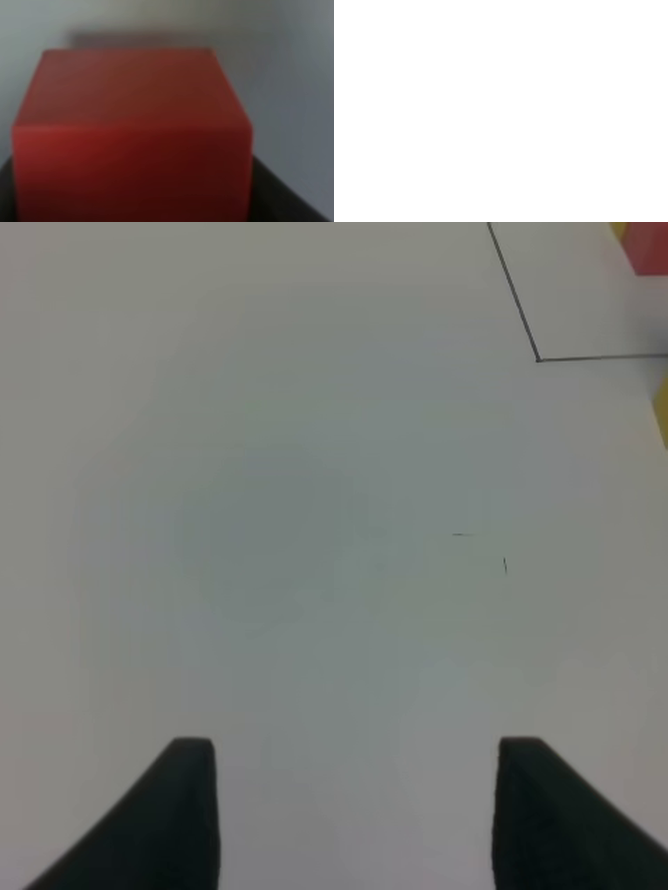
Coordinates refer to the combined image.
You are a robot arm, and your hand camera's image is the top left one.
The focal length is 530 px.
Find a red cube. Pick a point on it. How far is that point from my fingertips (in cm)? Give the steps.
Where the fingertips would meet: at (117, 175), depth ≈ 12.0 cm
Red cube: at (131, 139), depth ≈ 9.7 cm
Forward = object depth - fingertip depth = 9.7 - 12.0 = -2.3 cm
Right of the fingertips ≈ 0.2 cm
Down from the fingertips ≈ -1.2 cm
Straight-line distance = sqrt(forward^2 + right^2 + down^2) = sqrt((-2.3)^2 + 0.2^2 + (-1.2)^2) = 2.6 cm
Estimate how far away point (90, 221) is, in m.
0.102
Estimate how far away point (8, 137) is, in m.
0.145
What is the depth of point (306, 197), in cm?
9.3
